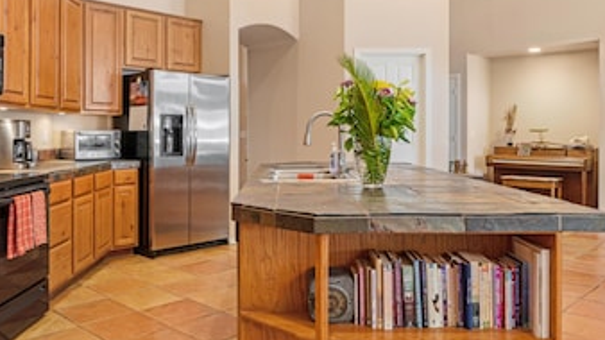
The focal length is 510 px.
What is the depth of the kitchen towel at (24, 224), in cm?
287.7
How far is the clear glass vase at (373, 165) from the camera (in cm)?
226.4
